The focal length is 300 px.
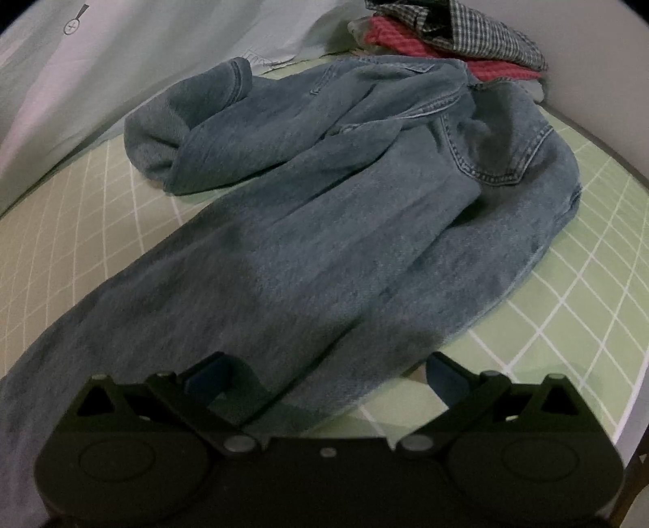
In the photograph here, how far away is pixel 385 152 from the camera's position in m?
0.196

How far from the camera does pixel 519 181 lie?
18.8cm

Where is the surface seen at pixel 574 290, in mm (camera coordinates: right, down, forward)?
(176, 5, 169)

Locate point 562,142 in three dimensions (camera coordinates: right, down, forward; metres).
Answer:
(0.188, -0.115, 0.175)

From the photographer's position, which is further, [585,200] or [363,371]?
[585,200]

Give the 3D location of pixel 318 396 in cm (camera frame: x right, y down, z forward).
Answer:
(-0.7, 5.3, 13.6)

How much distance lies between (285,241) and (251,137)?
8.1 cm

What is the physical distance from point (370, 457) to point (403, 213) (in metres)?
0.160

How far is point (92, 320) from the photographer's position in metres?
0.159

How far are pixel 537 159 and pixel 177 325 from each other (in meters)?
0.274

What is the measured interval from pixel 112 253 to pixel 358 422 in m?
0.228

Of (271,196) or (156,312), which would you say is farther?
(271,196)

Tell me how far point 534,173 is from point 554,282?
0.081 m

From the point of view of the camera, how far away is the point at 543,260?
184 mm

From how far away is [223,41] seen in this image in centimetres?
35.9

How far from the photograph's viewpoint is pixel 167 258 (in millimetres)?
188

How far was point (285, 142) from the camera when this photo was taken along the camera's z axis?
0.622 ft

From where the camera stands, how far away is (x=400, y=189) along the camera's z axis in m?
0.192

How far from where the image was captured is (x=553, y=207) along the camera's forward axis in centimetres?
16.6

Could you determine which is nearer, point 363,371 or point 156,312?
point 363,371

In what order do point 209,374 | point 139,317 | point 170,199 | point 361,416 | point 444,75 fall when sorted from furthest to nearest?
point 170,199
point 444,75
point 139,317
point 361,416
point 209,374

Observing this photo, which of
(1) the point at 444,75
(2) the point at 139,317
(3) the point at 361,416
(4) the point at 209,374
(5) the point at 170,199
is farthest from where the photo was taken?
(5) the point at 170,199
